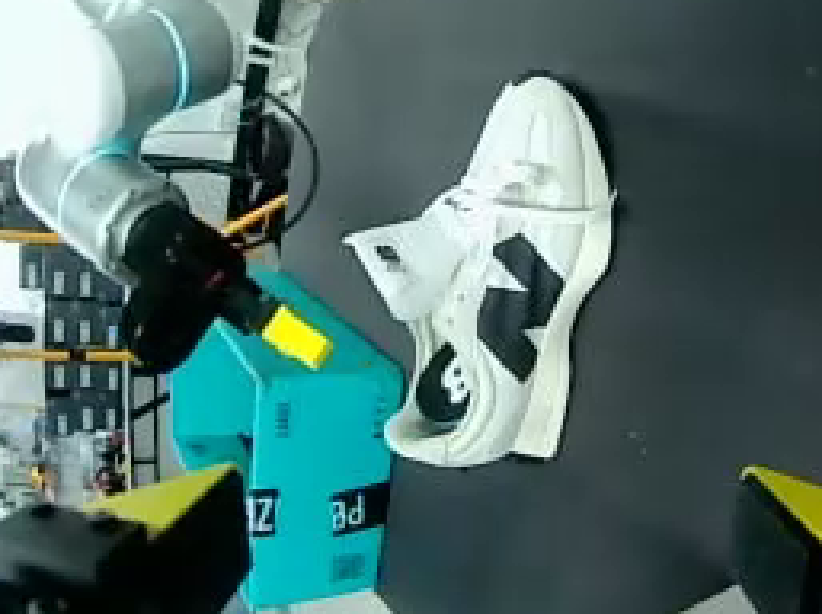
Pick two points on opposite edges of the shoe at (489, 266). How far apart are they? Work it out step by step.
Physical size ~ 23.1 cm
Opposite edges: (467, 162), (530, 459)
Apparent size = sqrt((530 - 467)**2 + (459 - 162)**2) = 304 px
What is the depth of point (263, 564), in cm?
60.7
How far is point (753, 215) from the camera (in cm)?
37.4
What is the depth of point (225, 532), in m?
0.10
